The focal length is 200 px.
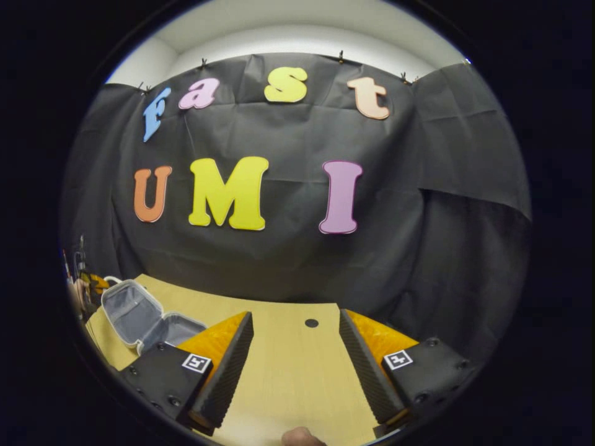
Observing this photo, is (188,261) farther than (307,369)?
Yes

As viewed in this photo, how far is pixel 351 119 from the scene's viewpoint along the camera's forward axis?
0.76 m

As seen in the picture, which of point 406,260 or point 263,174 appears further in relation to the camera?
point 406,260

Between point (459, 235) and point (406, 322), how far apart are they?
25.29 inches

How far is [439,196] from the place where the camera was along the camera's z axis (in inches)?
32.06

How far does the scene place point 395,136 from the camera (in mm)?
782

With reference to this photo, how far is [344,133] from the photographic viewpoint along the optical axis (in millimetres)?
766

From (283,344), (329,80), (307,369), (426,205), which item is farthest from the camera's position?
(426,205)

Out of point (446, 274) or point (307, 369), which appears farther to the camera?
point (446, 274)

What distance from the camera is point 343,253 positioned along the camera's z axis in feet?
2.77

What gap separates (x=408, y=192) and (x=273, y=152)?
676 millimetres

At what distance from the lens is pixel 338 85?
744mm

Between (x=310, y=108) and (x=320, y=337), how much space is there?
1084 millimetres

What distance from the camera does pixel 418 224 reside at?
883 mm

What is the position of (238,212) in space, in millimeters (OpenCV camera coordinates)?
(-241, -48, 772)

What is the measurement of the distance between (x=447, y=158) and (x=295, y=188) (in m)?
0.78

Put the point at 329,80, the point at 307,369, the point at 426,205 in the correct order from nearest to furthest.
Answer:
the point at 307,369, the point at 329,80, the point at 426,205

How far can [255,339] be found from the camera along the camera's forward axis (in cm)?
56.1

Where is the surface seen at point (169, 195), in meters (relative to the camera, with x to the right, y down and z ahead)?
(-0.600, -0.151, 0.769)

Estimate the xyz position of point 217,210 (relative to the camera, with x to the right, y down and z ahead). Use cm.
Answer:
(-33.0, -5.8, 76.4)

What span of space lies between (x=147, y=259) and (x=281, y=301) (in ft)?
2.51

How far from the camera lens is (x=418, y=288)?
881mm

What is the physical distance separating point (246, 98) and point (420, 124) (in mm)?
941
